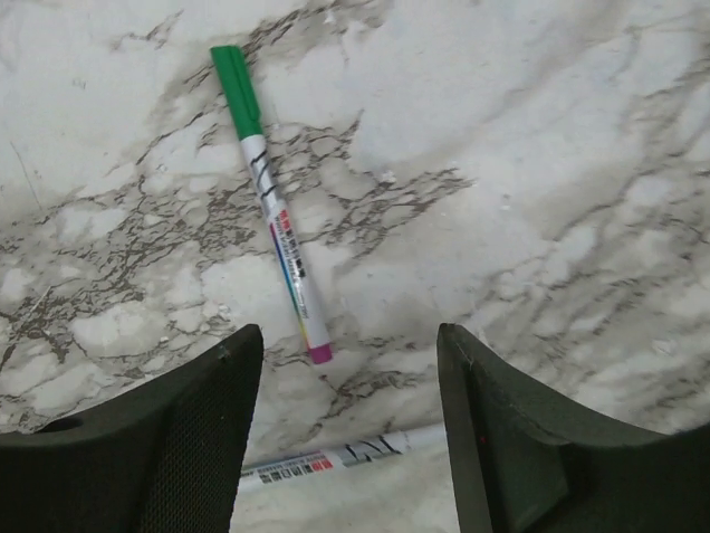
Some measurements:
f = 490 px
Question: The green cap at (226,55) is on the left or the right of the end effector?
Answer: left

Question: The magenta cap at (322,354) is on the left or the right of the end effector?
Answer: left

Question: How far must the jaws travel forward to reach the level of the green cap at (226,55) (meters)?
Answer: 0.118 m

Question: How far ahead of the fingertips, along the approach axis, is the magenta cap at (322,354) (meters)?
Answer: 0.024 m

